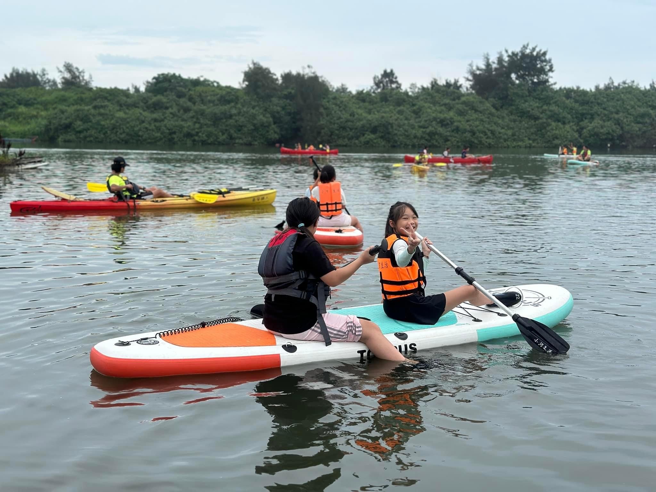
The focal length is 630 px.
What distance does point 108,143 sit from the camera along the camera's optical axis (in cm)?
5456

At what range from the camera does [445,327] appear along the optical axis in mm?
5578

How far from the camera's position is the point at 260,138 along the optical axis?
60.1m

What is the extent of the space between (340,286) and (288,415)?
3.68 metres

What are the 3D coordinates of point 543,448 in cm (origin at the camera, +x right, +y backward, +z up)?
(130, -378, -122)

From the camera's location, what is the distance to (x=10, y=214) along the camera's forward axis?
12.7 metres

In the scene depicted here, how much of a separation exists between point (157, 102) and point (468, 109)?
31235 millimetres

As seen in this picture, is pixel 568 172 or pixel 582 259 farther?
pixel 568 172

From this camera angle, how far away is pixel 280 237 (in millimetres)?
4691

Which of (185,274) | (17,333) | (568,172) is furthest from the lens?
(568,172)

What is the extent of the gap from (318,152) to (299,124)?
21559 millimetres

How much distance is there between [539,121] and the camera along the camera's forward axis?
206ft

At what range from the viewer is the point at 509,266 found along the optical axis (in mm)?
8812

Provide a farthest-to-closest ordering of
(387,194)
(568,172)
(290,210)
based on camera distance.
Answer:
1. (568,172)
2. (387,194)
3. (290,210)

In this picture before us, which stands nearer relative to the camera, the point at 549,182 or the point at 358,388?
the point at 358,388

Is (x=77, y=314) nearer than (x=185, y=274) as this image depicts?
Yes

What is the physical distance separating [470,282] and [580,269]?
12.4ft

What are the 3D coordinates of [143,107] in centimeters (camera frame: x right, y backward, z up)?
(-1809, -6153, 1354)

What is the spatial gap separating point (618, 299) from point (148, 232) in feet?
25.3

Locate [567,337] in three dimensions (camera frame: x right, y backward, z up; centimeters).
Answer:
(221, -580, -85)

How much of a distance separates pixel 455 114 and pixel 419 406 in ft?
202

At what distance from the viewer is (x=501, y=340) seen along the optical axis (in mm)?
5797

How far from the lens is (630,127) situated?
6134 centimetres
